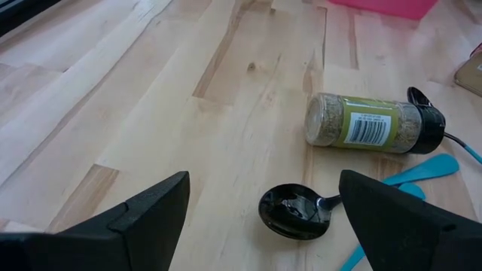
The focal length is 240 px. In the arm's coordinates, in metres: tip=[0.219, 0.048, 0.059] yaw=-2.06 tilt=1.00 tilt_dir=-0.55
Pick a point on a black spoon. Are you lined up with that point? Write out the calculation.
Black spoon: at (293, 212)
Going straight down, the gripper lands at: (248, 231)
Error right in the picture ≈ 0.027 m
Error up in the picture ≈ 0.005 m
Picture right, in the arm's axes = (cos(yaw), sin(yaw)) = (cos(-2.06), sin(-2.06)) = (-0.470, -0.883)
Picture up, in the arm's axes = (-sin(yaw), cos(yaw)) = (0.883, -0.470)
Move = error right × picture right + error up × picture up = 0.027 × (-0.470, -0.883) + 0.005 × (0.883, -0.470) = (-0.008, -0.026) m
Goal = tip + move = (0.219, 0.048) + (-0.008, -0.026) = (0.211, 0.022) m
Length of the move = √((-0.008)² + (-0.026)²) = 0.027 m
Lined up (within 0.02 m)? 0.027 ≥ 0.02, so no
